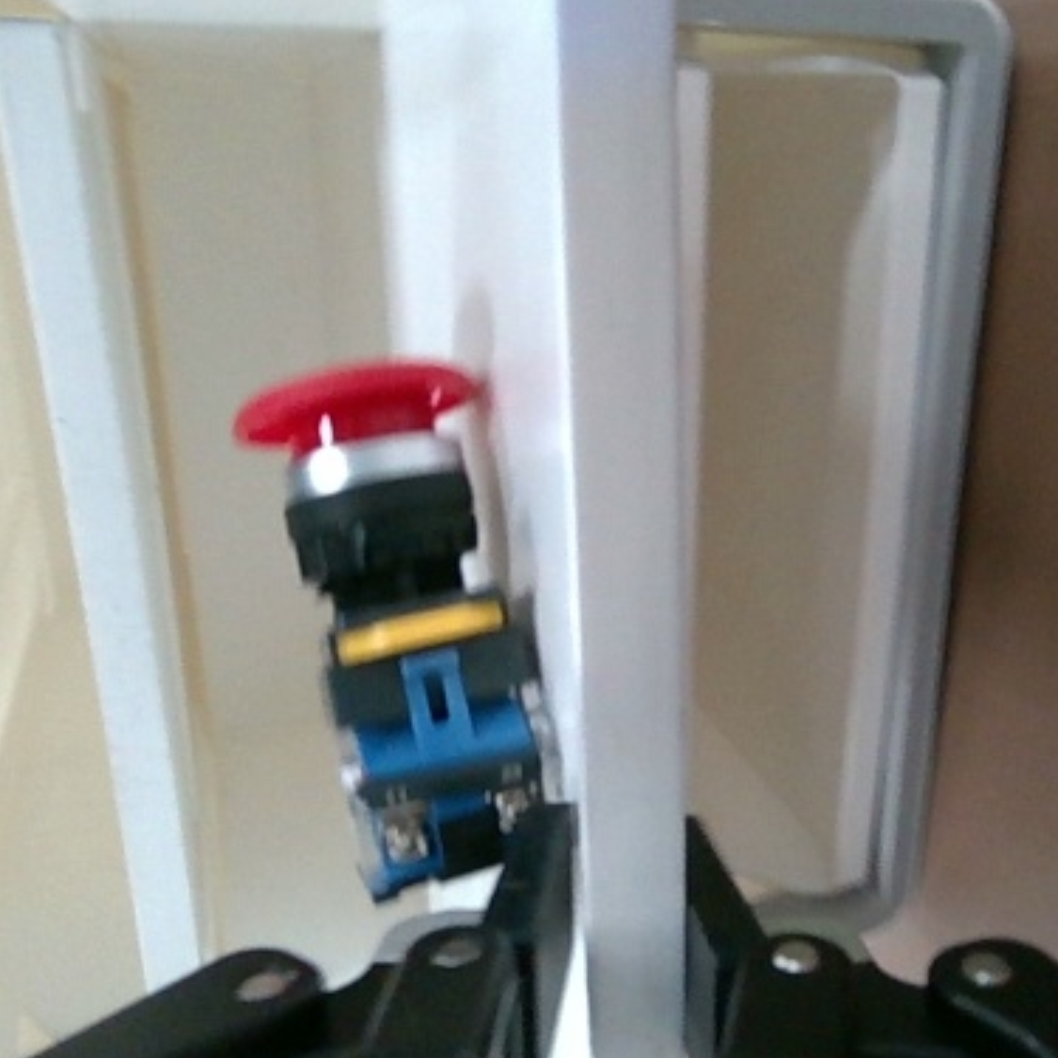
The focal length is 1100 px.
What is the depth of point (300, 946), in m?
0.324
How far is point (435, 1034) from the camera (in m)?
0.101
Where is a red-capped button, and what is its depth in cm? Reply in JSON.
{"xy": [348, 402], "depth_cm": 18.0}
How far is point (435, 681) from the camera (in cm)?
16.4
